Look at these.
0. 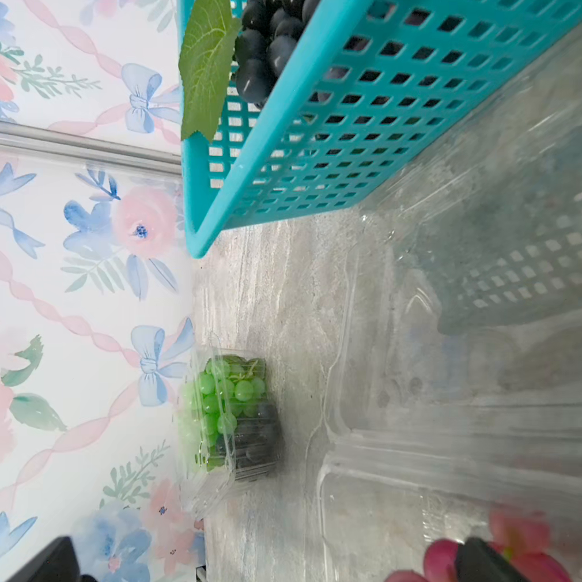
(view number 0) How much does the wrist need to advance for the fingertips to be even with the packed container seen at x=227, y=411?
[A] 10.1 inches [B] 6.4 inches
[A] 10.1 inches
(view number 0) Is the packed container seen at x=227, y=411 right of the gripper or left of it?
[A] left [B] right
[A] left
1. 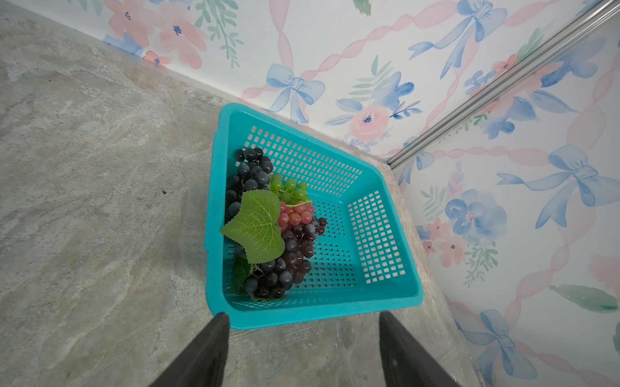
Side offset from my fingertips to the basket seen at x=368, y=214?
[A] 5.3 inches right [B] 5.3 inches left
[A] 5.3 inches right
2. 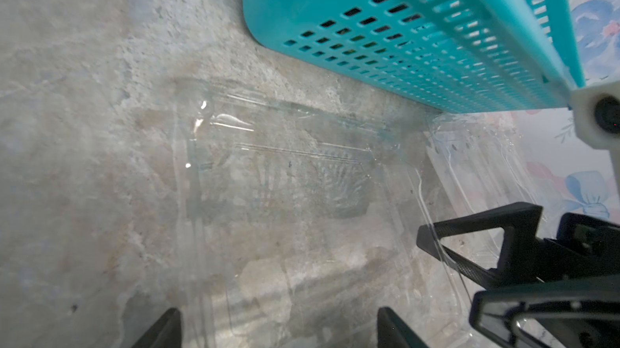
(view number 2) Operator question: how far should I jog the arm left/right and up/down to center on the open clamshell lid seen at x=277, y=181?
0.1 inches left; 0.6 inches up
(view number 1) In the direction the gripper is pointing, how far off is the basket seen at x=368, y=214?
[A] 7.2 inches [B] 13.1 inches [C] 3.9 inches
[B] 13.1 inches
